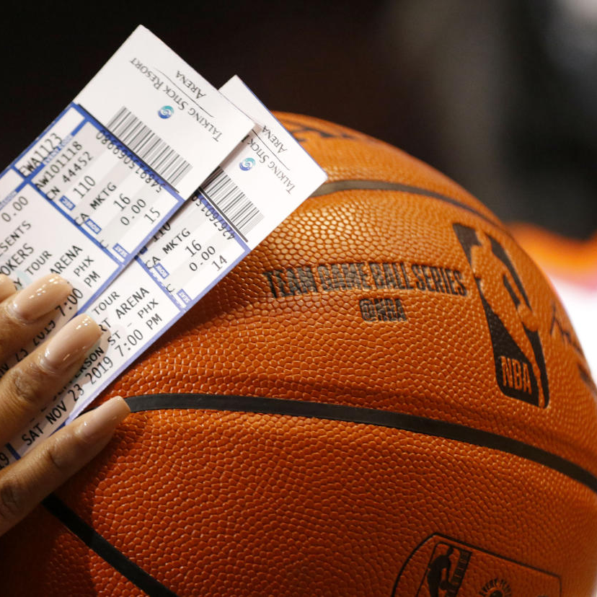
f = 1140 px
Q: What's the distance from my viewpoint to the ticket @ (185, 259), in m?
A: 0.371m
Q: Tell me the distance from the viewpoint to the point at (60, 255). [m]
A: 0.376m
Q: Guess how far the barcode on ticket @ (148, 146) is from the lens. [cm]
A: 37.9cm
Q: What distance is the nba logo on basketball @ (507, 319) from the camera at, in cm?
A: 40.3cm
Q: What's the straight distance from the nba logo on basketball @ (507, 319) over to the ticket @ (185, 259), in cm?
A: 11.7cm
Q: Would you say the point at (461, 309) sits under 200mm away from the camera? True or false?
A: False
